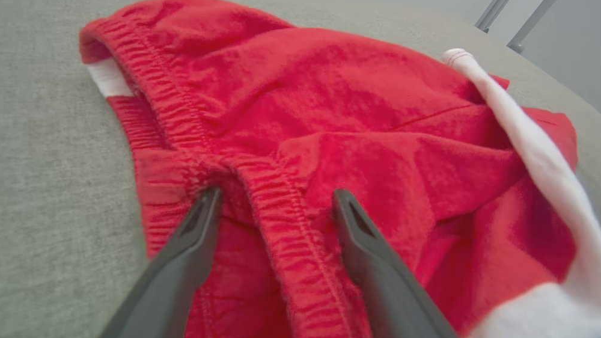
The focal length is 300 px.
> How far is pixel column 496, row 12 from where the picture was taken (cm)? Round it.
98
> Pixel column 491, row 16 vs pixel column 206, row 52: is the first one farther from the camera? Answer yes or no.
yes
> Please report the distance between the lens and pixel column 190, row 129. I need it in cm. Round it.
12
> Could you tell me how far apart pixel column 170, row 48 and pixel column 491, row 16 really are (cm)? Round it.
119
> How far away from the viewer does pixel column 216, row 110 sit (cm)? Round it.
12
